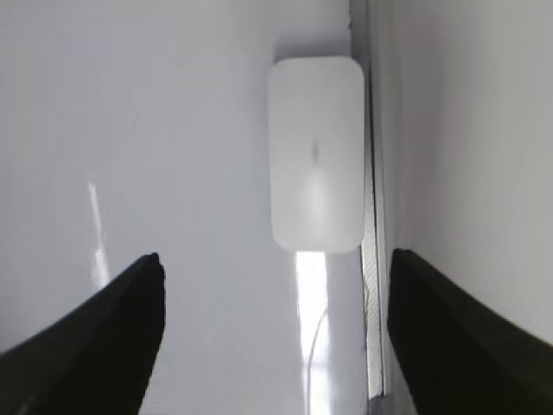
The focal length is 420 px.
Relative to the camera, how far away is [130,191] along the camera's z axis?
334 millimetres

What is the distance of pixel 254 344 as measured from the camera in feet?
1.108

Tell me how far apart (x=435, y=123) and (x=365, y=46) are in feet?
0.238

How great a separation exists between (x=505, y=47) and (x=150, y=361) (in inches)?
11.44

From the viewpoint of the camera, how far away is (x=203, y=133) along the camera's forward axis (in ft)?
1.047

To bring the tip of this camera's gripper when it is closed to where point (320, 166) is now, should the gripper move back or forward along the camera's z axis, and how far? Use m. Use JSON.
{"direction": "forward", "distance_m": 0.172}

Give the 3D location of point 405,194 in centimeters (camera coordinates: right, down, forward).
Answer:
(9.2, 0.2, 30.8)

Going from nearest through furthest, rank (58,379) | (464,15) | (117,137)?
(58,379)
(464,15)
(117,137)

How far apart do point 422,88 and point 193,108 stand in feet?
0.544

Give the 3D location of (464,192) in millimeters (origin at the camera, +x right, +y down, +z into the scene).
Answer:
(132, 0, 303)

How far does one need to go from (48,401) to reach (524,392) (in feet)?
0.223

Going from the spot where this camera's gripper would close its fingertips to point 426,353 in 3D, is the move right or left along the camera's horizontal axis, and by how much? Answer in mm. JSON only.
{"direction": "right", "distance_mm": 34}

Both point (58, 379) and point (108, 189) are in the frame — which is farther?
point (108, 189)

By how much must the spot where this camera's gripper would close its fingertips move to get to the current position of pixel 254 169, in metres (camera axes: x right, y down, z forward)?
(-0.017, -0.043, 0.196)

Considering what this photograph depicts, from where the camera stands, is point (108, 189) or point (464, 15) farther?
point (108, 189)

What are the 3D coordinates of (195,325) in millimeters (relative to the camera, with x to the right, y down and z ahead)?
(-67, 108, 342)

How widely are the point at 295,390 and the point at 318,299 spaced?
0.078 metres

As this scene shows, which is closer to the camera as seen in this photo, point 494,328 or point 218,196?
point 494,328

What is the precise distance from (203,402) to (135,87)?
25.8 centimetres

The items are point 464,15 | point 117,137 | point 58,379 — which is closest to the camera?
point 58,379

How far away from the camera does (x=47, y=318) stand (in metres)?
0.360

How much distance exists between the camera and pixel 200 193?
32.6 centimetres

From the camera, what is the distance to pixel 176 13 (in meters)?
0.309

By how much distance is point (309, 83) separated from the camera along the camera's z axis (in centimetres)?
28.8

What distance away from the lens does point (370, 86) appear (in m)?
0.301

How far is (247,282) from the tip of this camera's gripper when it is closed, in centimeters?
21.6

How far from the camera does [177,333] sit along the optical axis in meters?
0.345
